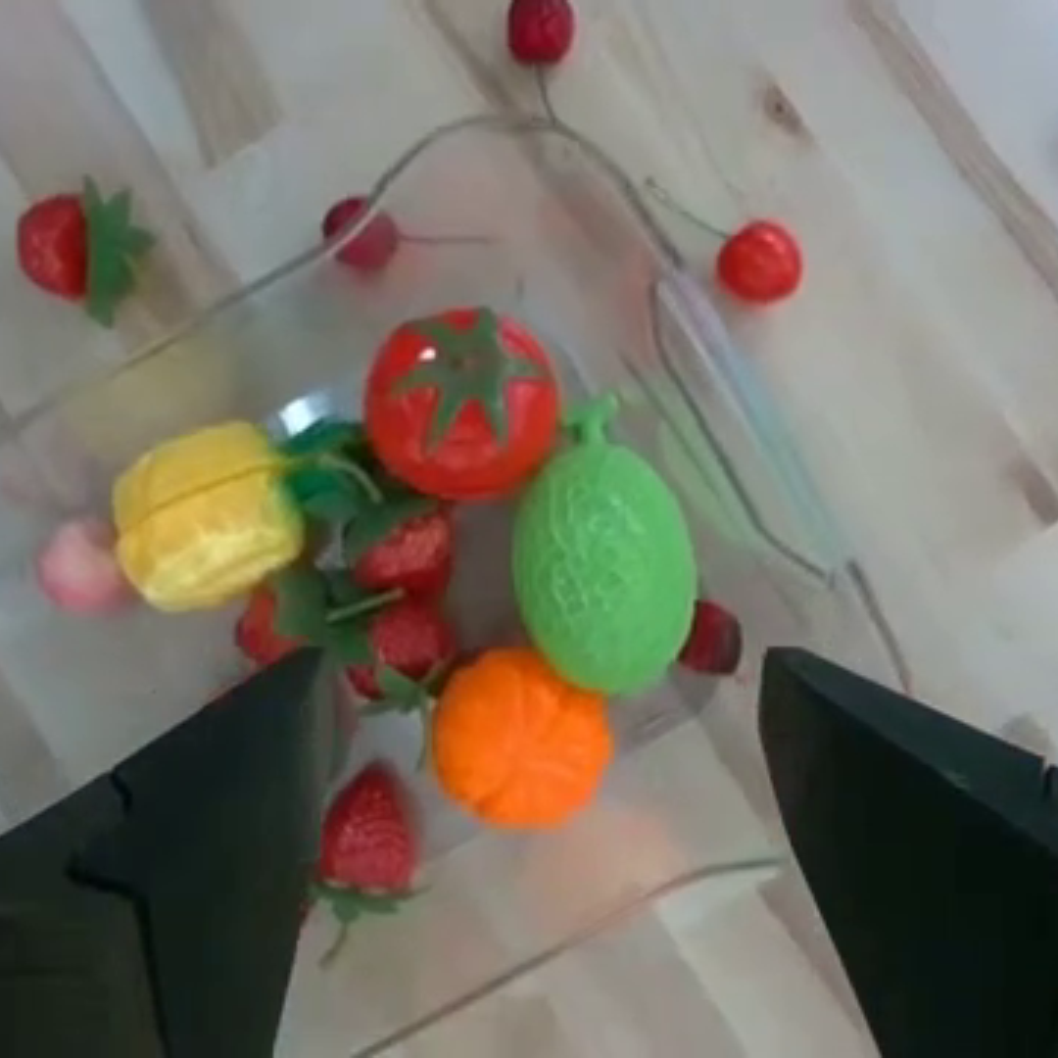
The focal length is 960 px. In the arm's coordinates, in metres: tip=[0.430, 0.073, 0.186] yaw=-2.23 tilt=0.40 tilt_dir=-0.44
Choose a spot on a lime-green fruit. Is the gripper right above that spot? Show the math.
Lime-green fruit: pixel (603, 568)
Spot straight below the gripper: (569, 611)
Gap right in the picture ≈ 0.009 m
Gap up in the picture ≈ 0.011 m
Picture right, in the arm's axes = (cos(yaw), sin(yaw)) = (cos(-2.23), sin(-2.23)) = (-0.612, -0.790)
Picture up, in the arm's axes = (-sin(yaw), cos(yaw)) = (0.790, -0.612)
Move = gap right · picture right + gap up · picture up = 0.009 · (-0.612, -0.790) + 0.011 · (0.790, -0.612) = (0.003, -0.014) m
Target = tip + move = (0.430, 0.073) + (0.003, -0.014) = (0.433, 0.059) m
Distance to move = √(0.003² + (-0.014)²) = 0.014 m
Lined up (within 0.02 m)? 0.014 < 0.02, so yes
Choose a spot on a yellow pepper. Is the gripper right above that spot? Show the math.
Yellow pepper: pixel (213, 512)
Spot straight below the gripper: (569, 611)
Gap right in the picture ≈ -0.097 m
Gap up in the picture ≈ 0.025 m
Picture right, in the arm's axes = (cos(yaw), sin(yaw)) = (cos(-2.23), sin(-2.23)) = (-0.612, -0.790)
Picture up, in the arm's axes = (-sin(yaw), cos(yaw)) = (0.790, -0.612)
Move = gap right · picture right + gap up · picture up = -0.097 · (-0.612, -0.790) + 0.025 · (0.790, -0.612) = (0.079, 0.061) m
Target = tip + move = (0.430, 0.073) + (0.079, 0.061) = (0.509, 0.134) m
Distance to move = √(0.079² + 0.061²) = 0.100 m
Lined up (within 0.02 m)? 0.100 ≥ 0.02, so no
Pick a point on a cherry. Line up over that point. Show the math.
Cherry: pixel (756, 260)
Spot straight below the gripper: (569, 611)
Gap right in the picture ≈ 0.055 m
Gap up in the picture ≈ 0.101 m
Picture right, in the arm's axes = (cos(yaw), sin(yaw)) = (cos(-2.23), sin(-2.23)) = (-0.612, -0.790)
Picture up, in the arm's axes = (-sin(yaw), cos(yaw)) = (0.790, -0.612)
Move = gap right · picture right + gap up · picture up = 0.055 · (-0.612, -0.790) + 0.101 · (0.790, -0.612) = (0.046, -0.105) m
Target = tip + move = (0.430, 0.073) + (0.046, -0.105) = (0.476, -0.032) m
Distance to move = √(0.046² + (-0.105)²) = 0.115 m
Lined up already (within 0.02 m)? 0.115 ≥ 0.02, so no
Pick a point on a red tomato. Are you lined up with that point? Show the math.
Red tomato: pixel (459, 404)
Spot straight below the gripper: (569, 611)
Gap right in the picture ≈ -0.029 m
Gap up in the picture ≈ 0.054 m
Picture right, in the arm's axes = (cos(yaw), sin(yaw)) = (cos(-2.23), sin(-2.23)) = (-0.612, -0.790)
Picture up, in the arm's axes = (-sin(yaw), cos(yaw)) = (0.790, -0.612)
Move = gap right · picture right + gap up · picture up = -0.029 · (-0.612, -0.790) + 0.054 · (0.790, -0.612) = (0.060, -0.010) m
Target = tip + move = (0.430, 0.073) + (0.060, -0.010) = (0.490, 0.063) m
Distance to move = √(0.060² + (-0.010)²) = 0.061 m
Lined up (within 0.02 m)? 0.061 ≥ 0.02, so no
